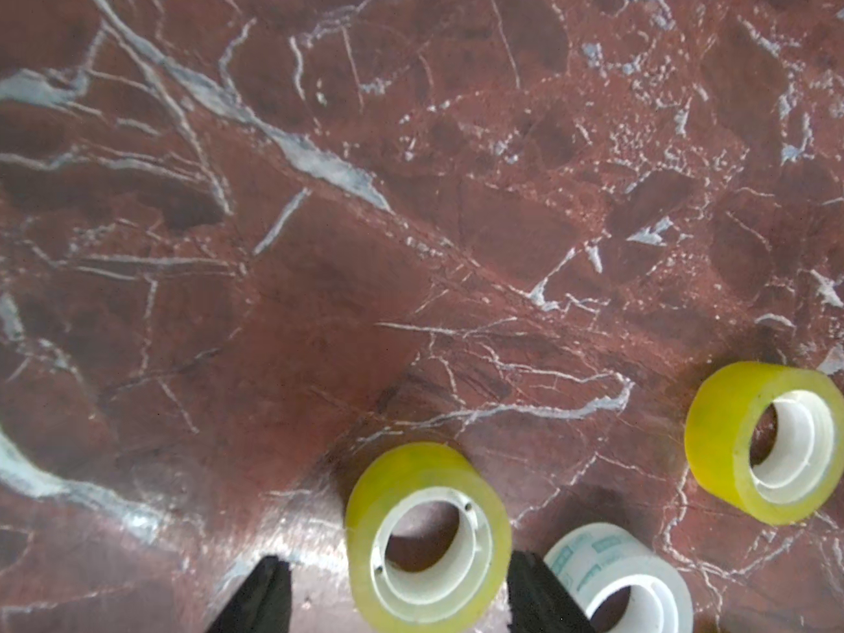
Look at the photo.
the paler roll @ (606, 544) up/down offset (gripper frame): down 1.4 inches
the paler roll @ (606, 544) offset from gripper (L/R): right 2.6 inches
